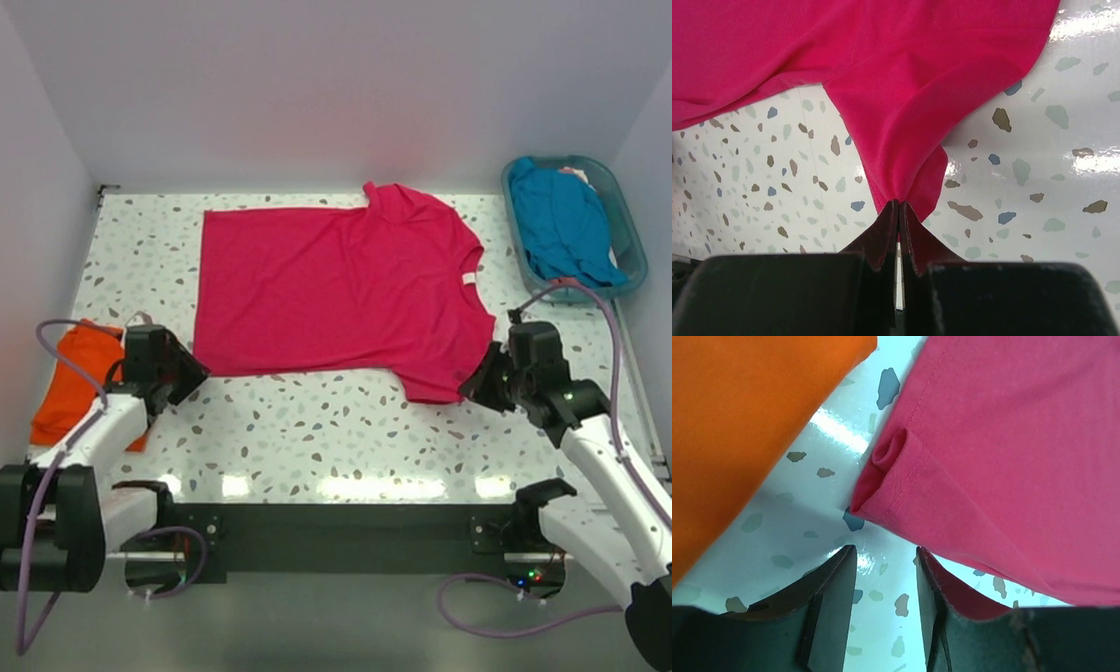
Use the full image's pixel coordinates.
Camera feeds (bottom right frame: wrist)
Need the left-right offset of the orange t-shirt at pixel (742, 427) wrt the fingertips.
Should be 4.6 cm left.
